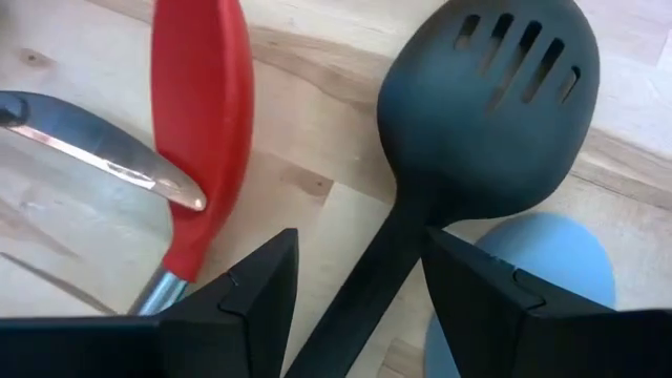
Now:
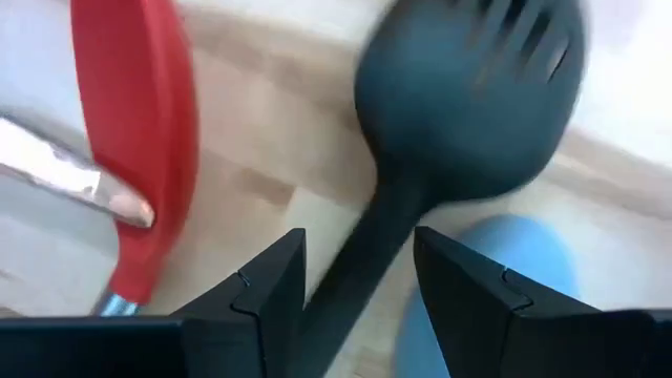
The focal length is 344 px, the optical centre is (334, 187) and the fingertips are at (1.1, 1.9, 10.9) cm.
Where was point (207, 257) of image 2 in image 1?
[250, 242]
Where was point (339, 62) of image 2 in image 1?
[377, 74]
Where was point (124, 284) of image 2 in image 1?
[175, 263]
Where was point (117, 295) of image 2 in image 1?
[169, 273]
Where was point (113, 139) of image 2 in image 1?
[177, 134]
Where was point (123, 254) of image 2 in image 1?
[176, 235]
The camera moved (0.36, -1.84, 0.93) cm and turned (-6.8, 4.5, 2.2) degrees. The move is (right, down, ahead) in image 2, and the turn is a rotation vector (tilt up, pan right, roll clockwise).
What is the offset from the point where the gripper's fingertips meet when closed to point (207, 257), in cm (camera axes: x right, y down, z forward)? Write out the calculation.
In image 1: (250, 242)
Lens distortion: small
Corrected for the turn = (250, 242) rotated by (6.8, -4.5, -2.2) degrees = (223, 205)
Disparity in y = 205 - 257 = -52 px
Pixels from centre = 205 - 187 = 18 px
Depth = (focal length * move down - pixels from centre * move ahead) / disparity = (344 * (-1.84) - 18 * 0.93) / (-52) = (-632.96 - 16.74) / (-52) = -649.7 / (-52) = 12.5 cm
Right of the camera = (x - centre x) * depth / focal length = (207 - 334) * 12.5 / 344 = -4.6 cm
Down from the camera = (y - centre y) * depth / focal length = (257 - 187) * 12.5 / 344 = 2.5 cm
From the fingertips = (right, down, depth) - fingertips = (-4.6, 2.5, 12.5) - (1.1, 1.9, 10.9) = (-5.7, 0.6, 1.6) cm
Between the fingers? no
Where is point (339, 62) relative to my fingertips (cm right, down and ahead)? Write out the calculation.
In image 1: (377, 74)
Lens distortion: small
Corrected for the turn = (377, 74) rotated by (6.8, -4.5, -2.2) degrees = (346, 26)
Disparity in y = 26 - 62 = -36 px
Pixels from centre = 26 - 187 = -161 px
Depth = (focal length * move down - pixels from centre * move ahead) / disparity = (344 * (-1.84) - (-161) * 0.93) / (-36) = (-632.96 - (-149.73)) / (-36) = -483.23 / (-36) = 13.4 cm
Right of the camera = (x - centre x) * depth / focal length = (339 - 334) * 13.4 / 344 = 0.2 cm
Down from the camera = (y - centre y) * depth / focal length = (62 - 187) * 13.4 / 344 = -4.9 cm
From the fingertips = (right, down, depth) - fingertips = (0.2, -4.9, 13.4) - (1.1, 1.9, 10.9) = (-0.9, -6.8, 2.5) cm
Between the fingers? no
